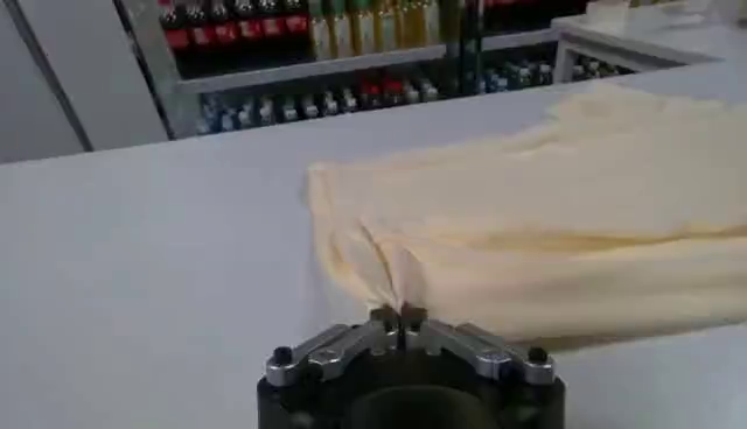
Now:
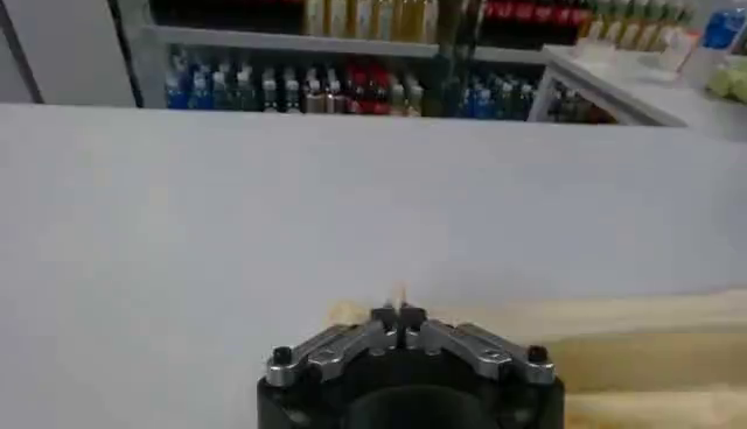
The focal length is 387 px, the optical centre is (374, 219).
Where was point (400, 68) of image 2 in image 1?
[412, 74]
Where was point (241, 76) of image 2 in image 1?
[263, 111]
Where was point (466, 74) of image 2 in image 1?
[478, 67]
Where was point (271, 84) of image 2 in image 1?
[292, 113]
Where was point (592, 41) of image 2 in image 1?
[604, 3]
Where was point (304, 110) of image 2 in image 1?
hidden
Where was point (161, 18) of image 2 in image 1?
[188, 72]
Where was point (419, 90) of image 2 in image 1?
[434, 91]
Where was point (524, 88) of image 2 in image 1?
[542, 69]
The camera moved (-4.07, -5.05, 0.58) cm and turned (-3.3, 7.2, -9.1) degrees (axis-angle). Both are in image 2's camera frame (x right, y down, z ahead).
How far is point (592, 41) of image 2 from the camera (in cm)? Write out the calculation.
Match in image 1: (604, 3)
Lens distortion: small
Corrected for the turn = (604, 3) rotated by (3.3, -7.2, 9.1) degrees = (579, 24)
Parallax in y = 24 − 41 = -17 px
Pixels from centre = 24 − 219 = -195 px
Depth = (focal length × move down − pixels from centre × move ahead) ÷ parallax = (387 × (-5.05) − (-195) × 0.58) ÷ (-17) = (-1954.35 − (-113.1)) ÷ (-17) = -1841.25 ÷ (-17) = 108.3 cm
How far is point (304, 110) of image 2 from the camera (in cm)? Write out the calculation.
Match in image 1: hidden, so can't triangulate
Depth ≈ 131.8 cm
